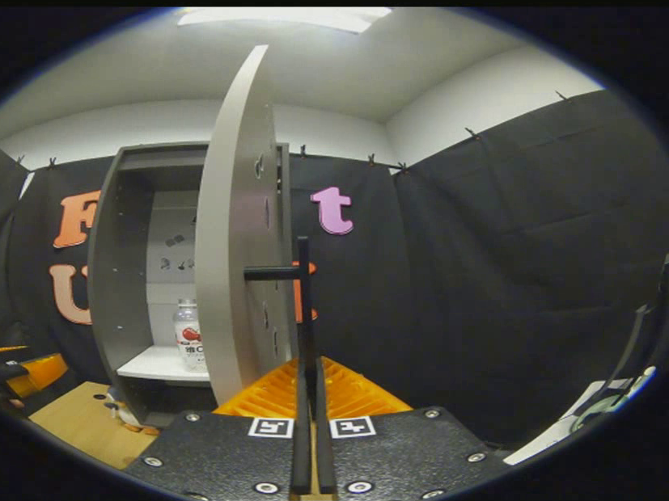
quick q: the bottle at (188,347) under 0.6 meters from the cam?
yep
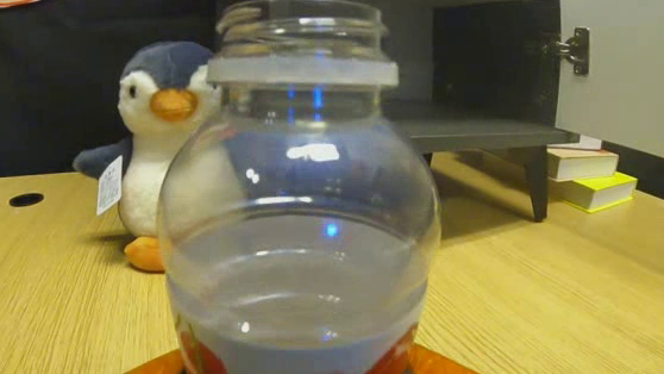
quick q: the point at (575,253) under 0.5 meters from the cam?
yep
